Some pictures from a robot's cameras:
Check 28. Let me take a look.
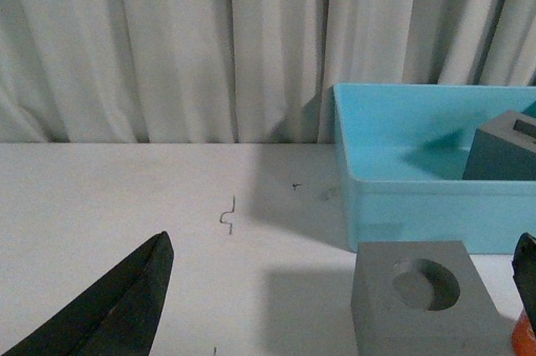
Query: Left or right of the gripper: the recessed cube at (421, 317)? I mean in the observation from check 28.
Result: right
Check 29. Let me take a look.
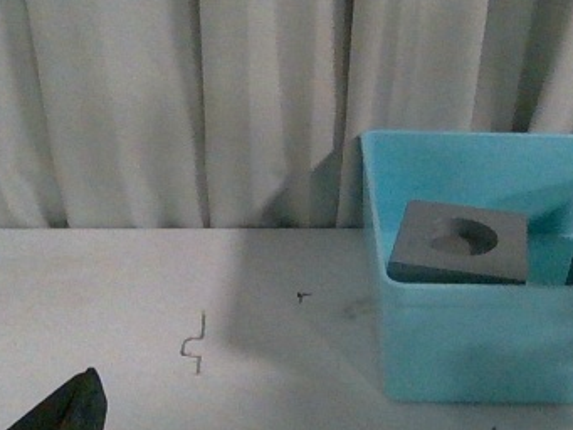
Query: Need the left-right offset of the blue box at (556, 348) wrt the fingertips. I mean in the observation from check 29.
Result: right: 152 mm
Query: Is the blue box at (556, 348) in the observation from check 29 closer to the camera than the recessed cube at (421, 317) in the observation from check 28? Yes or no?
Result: no
